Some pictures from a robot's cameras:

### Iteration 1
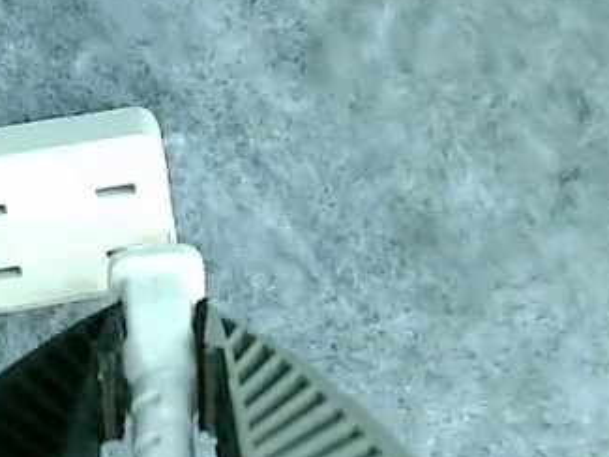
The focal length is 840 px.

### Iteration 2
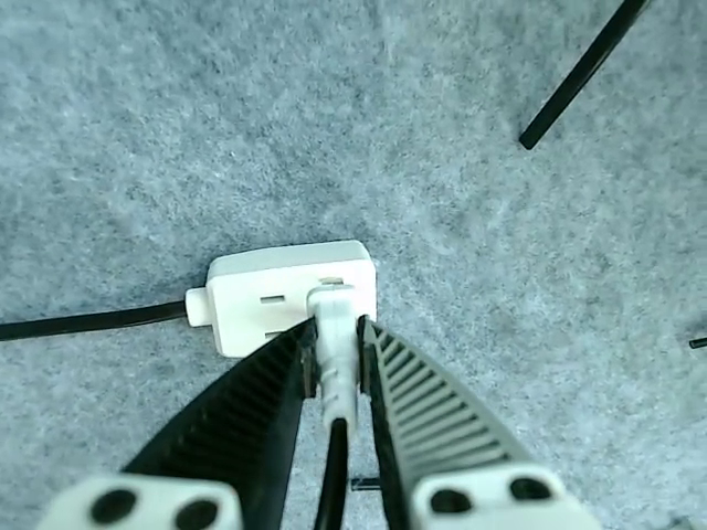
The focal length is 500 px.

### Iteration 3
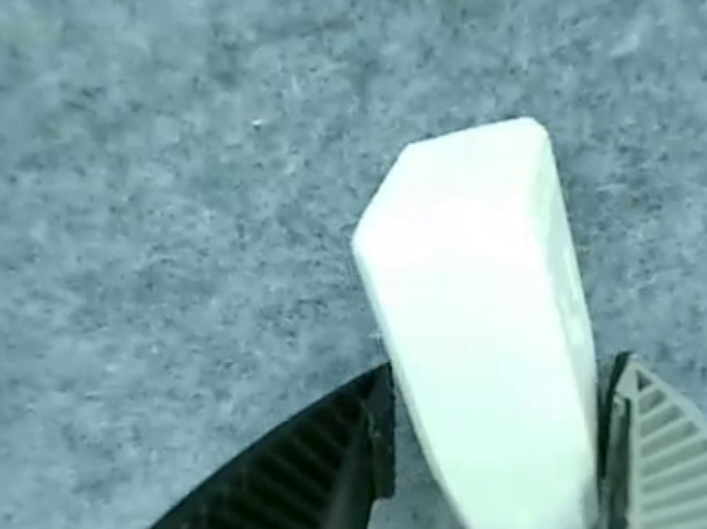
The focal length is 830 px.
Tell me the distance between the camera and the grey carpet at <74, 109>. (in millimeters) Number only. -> 120
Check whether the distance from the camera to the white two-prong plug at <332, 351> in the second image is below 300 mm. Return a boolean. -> true
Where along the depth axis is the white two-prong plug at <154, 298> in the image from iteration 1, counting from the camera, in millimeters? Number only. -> 133
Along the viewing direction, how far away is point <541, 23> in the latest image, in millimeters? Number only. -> 109
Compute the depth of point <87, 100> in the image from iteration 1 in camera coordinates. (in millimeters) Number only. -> 152
